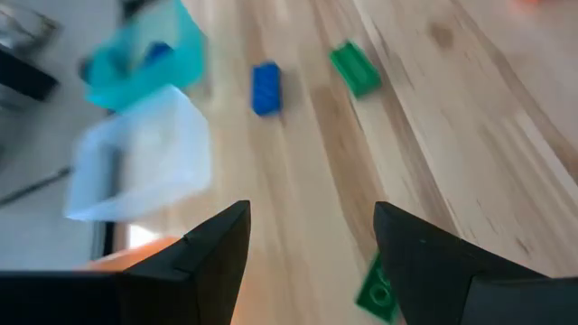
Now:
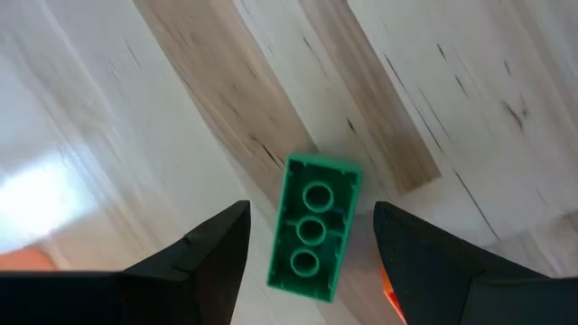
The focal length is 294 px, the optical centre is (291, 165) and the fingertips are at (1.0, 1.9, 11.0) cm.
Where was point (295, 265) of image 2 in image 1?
[374, 295]
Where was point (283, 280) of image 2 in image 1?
[366, 304]
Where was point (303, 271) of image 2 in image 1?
[378, 300]
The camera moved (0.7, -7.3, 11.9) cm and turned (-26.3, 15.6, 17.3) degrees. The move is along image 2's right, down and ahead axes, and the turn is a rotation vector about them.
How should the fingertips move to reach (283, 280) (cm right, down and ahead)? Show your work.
Same point in image 1: (366, 304)
Lens distortion: small
Corrected for the turn = (366, 304) rotated by (26.3, -15.6, -17.3) degrees = (295, 146)
Parallax in y = 146 - 280 = -134 px
Pixels from centre = 146 - 165 = -19 px
Depth = (focal length * move down - pixels from centre * move ahead) / parallax = (294 * (-7.3) - (-19) * 11.9) / (-134) = (-2146.2 - (-226.1)) / (-134) = -1920.1 / (-134) = 14.3 cm
Right of the camera = (x - centre x) * depth / focal length = (283 - 291) * 14.3 / 294 = -0.4 cm
Down from the camera = (y - centre y) * depth / focal length = (280 - 165) * 14.3 / 294 = 5.6 cm
Offset = (right, down, depth) - fingertips = (-0.4, 5.6, 14.3) - (1.0, 1.9, 11.0) = (-1.4, 3.7, 3.3) cm
Between the fingers? no
